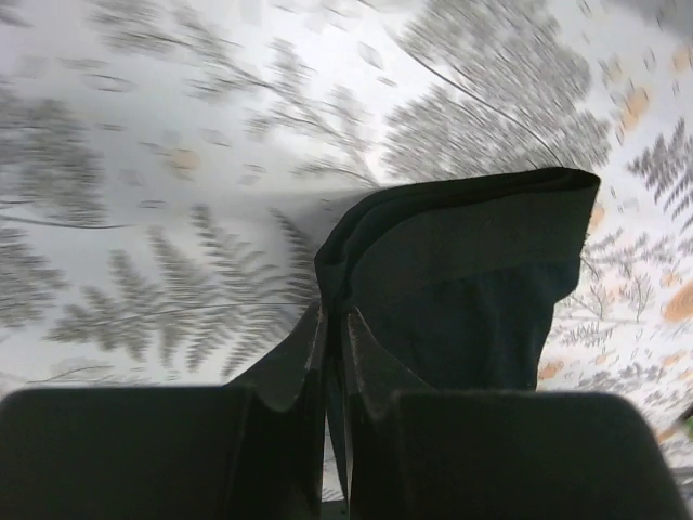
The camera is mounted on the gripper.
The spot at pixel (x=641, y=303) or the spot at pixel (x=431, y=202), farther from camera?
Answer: the spot at pixel (x=641, y=303)
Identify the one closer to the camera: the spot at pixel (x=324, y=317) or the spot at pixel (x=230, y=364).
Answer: the spot at pixel (x=324, y=317)
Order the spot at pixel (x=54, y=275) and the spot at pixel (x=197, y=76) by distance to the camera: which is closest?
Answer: the spot at pixel (x=197, y=76)
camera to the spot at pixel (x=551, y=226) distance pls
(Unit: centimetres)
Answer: around 21.1 cm
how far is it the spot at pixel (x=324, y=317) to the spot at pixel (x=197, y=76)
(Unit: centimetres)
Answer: around 9.0 cm
